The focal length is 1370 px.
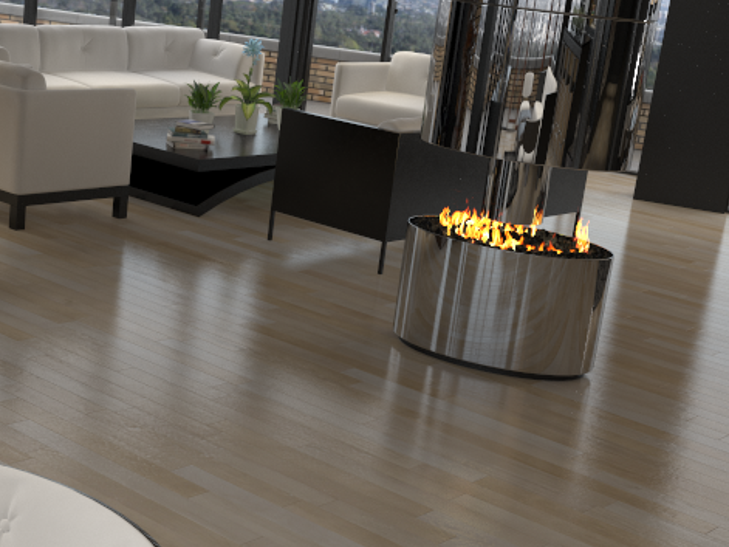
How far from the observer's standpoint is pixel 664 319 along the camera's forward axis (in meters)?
7.08

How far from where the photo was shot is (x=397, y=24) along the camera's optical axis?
39.8 ft

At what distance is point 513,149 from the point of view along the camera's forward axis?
18.3ft

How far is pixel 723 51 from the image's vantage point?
10.2m

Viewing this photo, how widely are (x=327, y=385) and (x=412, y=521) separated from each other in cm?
124

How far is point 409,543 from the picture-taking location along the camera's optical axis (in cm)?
405

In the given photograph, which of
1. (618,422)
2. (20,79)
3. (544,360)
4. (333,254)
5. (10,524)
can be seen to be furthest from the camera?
(333,254)

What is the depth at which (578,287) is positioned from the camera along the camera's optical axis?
18.7 ft

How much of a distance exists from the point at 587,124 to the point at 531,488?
1.62 m

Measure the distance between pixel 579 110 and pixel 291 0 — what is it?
7103 mm

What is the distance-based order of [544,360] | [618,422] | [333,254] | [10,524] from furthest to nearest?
[333,254]
[544,360]
[618,422]
[10,524]

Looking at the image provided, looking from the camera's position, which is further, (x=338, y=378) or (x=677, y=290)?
(x=677, y=290)

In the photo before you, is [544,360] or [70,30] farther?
[70,30]

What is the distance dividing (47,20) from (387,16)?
3.25 metres

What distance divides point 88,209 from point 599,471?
4.04 m

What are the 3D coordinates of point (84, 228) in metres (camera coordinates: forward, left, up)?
(7.44, 1.54, 0.25)

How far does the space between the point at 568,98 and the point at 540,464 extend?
151 centimetres

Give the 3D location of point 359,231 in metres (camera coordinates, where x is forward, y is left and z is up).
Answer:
(7.31, 0.03, 0.22)

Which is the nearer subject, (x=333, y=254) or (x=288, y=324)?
(x=288, y=324)

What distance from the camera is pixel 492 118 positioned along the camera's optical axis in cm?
559

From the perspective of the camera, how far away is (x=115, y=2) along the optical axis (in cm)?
1059

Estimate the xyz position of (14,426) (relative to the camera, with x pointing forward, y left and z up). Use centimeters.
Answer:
(450, 118, -52)

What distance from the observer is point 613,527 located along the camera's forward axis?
4388mm
